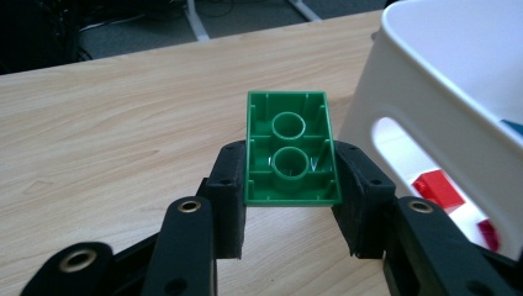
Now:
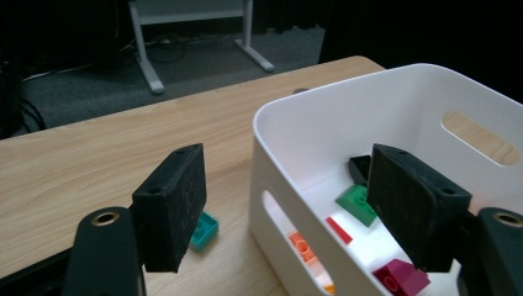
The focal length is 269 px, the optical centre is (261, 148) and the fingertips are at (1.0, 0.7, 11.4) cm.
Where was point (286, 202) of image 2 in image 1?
[423, 123]
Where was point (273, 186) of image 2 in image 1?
[401, 106]
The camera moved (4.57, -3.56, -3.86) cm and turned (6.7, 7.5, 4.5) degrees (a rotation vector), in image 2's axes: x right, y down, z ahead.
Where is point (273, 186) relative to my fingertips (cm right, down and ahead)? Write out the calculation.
In image 1: (401, 106)
Lens distortion: small
Corrected for the turn = (401, 106) rotated by (-6.7, -7.5, -4.5) degrees = (355, 130)
Shift in x = 355 - 273 = 82 px
Pixels from centre = 355 - 261 = 94 px
Depth = (focal length * move right - pixels from centre * move ahead) / shift = (269 * 4.57 - 94 * (-3.86)) / 82 = (1229.33 - (-362.84)) / 82 = 1592.17 / 82 = 19.4 cm
Right of the camera = (x - centre x) * depth / focal length = (273 - 261) * 19.4 / 269 = 0.9 cm
Down from the camera = (y - centre y) * depth / focal length = (186 - 148) * 19.4 / 269 = 2.7 cm
Offset = (right, down, depth) - fingertips = (0.9, 2.7, 19.4) - (1.0, 0.7, 11.4) = (-0.1, 2.0, 8.0) cm
Is that point where the fingertips would close? no
